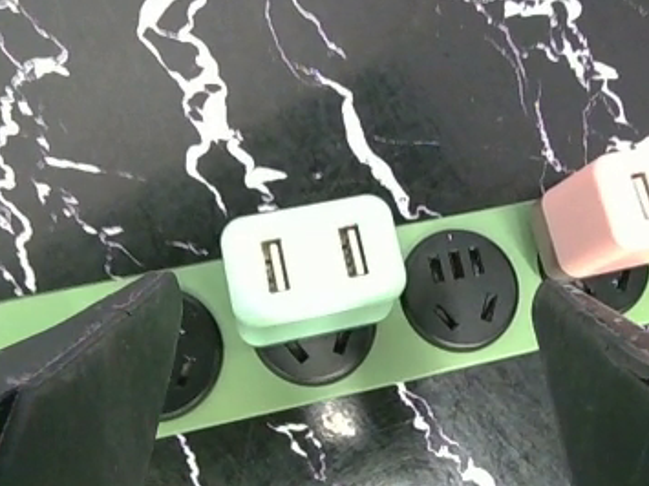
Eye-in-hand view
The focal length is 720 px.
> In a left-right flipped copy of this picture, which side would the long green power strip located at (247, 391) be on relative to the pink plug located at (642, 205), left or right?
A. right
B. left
A
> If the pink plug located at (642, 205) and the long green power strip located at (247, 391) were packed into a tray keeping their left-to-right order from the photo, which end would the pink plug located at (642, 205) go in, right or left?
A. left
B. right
B
